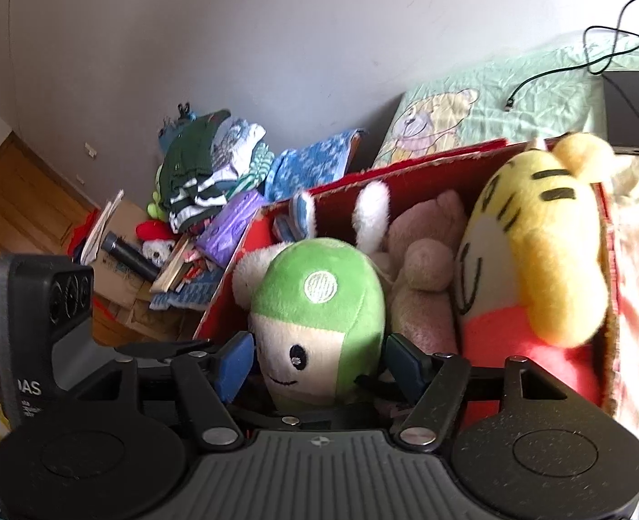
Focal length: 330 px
Point (563, 46) appears at a camera distance of 35.1 cm.
Of point (378, 11) and point (562, 394), the lower depth value goes to point (562, 394).
The 3D distance between point (234, 442) and point (145, 481) comes to 1.9 cm.
